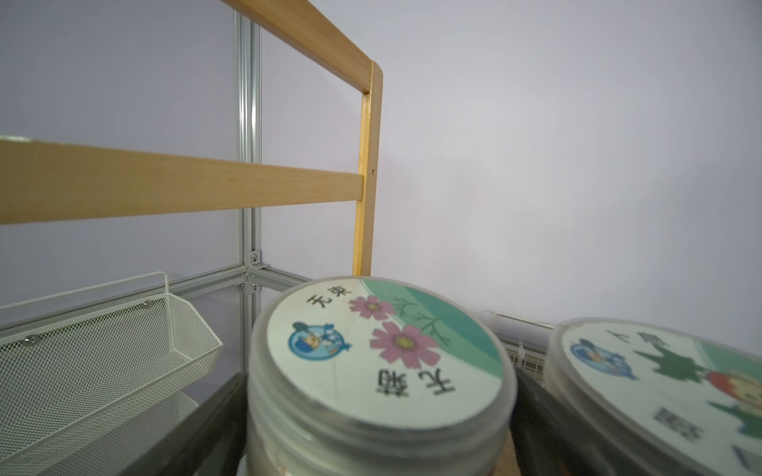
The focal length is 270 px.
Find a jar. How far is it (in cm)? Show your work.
Pixel: (382, 377)
Opposite edges: (249, 376), (514, 376)
Span in the image = 514 - 249 = 265 px
Real span ≈ 7.5 cm
Distance = focal length · real span / span in the image = 270 · 7.5 / 265 = 7.6 cm
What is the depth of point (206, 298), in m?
0.52
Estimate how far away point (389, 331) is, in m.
0.09
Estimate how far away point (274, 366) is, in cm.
7.0
